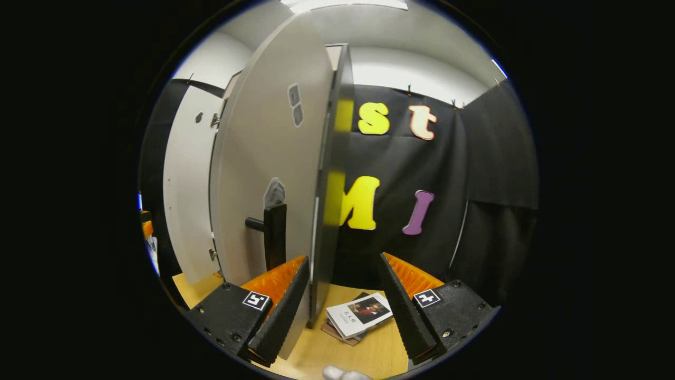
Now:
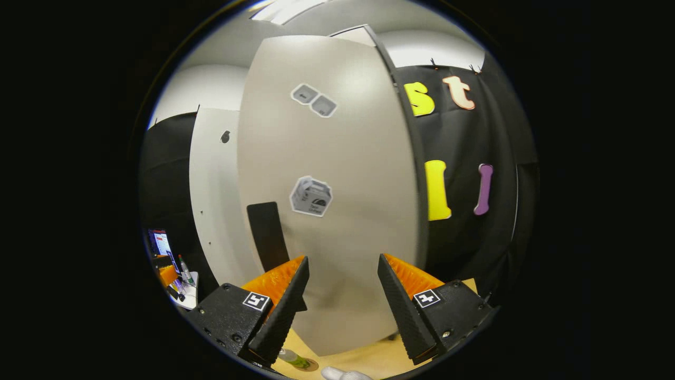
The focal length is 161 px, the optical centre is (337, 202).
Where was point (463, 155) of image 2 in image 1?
[402, 178]
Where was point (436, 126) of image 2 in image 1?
[382, 147]
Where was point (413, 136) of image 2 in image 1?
[326, 156]
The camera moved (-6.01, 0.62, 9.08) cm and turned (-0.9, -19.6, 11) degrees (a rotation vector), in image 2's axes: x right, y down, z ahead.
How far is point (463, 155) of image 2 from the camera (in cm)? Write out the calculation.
Match in image 1: (402, 178)
Lens distortion: too large to triangulate
Depth: about 52.6 cm
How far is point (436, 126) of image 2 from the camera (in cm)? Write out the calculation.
Match in image 1: (382, 147)
Lens distortion: too large to triangulate
Depth: about 56.5 cm
